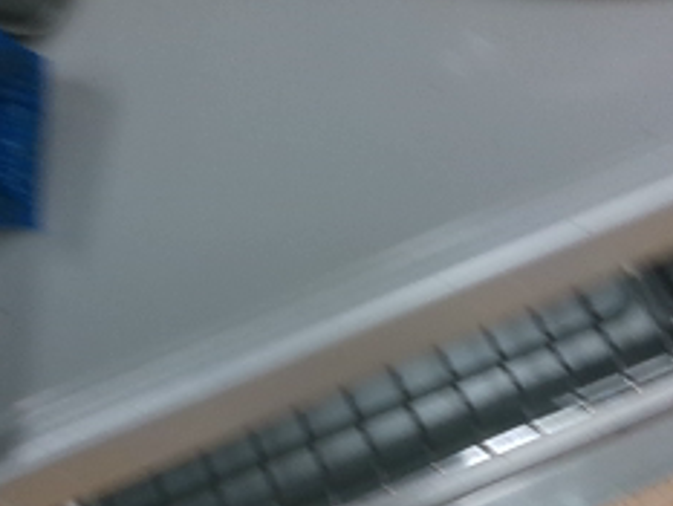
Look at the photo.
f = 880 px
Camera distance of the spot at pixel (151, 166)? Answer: 21.3 centimeters.
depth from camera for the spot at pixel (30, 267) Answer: 20.6 centimeters.
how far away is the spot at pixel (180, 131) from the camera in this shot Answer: 21.6 centimeters.
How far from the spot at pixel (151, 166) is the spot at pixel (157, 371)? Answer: 5.0 centimeters.
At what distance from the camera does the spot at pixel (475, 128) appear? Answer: 21.1 centimeters.
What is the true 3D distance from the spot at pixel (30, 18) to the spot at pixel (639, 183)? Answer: 15.4 centimeters.
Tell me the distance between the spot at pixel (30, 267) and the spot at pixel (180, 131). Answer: 4.8 centimeters.
